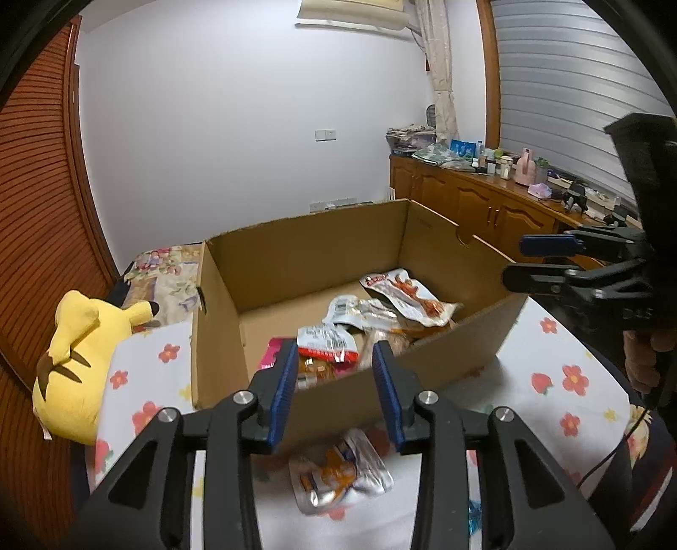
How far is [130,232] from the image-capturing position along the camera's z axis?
62.12 inches

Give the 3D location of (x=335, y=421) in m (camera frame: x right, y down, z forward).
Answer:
(-0.001, 0.108, 0.180)

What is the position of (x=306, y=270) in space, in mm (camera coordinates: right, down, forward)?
(-44, -15, 372)

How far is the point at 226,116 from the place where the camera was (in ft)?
4.798

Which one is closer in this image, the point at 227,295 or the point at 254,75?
the point at 227,295

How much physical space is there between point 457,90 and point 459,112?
20.1 cm

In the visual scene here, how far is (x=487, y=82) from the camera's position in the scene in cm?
121.9

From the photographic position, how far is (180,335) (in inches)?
12.84

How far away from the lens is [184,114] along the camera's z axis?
1317mm

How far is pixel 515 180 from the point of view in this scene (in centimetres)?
127.1

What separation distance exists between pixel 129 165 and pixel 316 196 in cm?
157.1

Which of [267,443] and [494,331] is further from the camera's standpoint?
[494,331]

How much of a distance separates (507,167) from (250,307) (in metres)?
1.714

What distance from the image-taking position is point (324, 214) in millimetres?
340

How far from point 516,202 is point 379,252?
46.17 inches

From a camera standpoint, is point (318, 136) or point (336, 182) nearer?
point (318, 136)

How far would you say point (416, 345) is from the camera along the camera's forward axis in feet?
0.507

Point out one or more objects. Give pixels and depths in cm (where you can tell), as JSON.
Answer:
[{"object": "open cardboard box", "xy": [296, 254], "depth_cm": 35.4}, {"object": "yellow plush toy", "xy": [72, 364]}, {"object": "wooden cabinet", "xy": [487, 203], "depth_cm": 128.7}]
